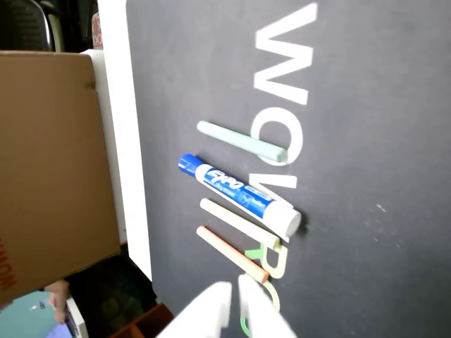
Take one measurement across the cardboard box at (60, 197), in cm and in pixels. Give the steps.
True size ≈ 40.1 cm
Endpoints: (60, 53), (60, 279)
Size in the image = 279 - 53 = 226 px
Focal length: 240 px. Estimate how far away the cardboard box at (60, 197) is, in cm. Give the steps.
Depth = focal length · true size / size in the image = 240 · 40.1 / 226 = 42.6 cm
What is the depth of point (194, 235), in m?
0.263
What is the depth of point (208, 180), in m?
0.195
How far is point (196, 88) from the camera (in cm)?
20.7
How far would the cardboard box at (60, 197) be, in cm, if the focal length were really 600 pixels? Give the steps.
Depth = focal length · true size / size in the image = 600 · 40.1 / 226 = 106.5 cm
